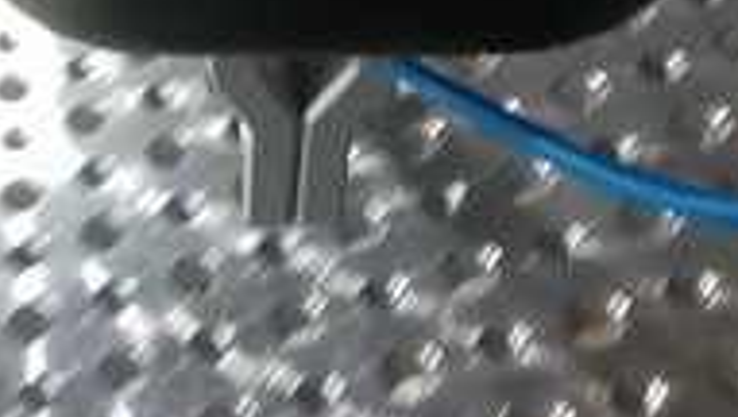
Prompt: How far away does the point at (x=233, y=171) sit from the point where this was shot, in meters?
Response: 0.208 m

Prompt: Looking at this photo, what's the depth of the point at (x=183, y=399), in meters?
Response: 0.181 m

Prompt: Depth difference? the point at (x=658, y=55) vs. the point at (x=357, y=407). Measure in meters.
Response: 0.035 m

Prompt: Which is nearer to the camera, would you say: the point at (x=481, y=399) or the point at (x=434, y=167)?
Response: The point at (x=481, y=399)

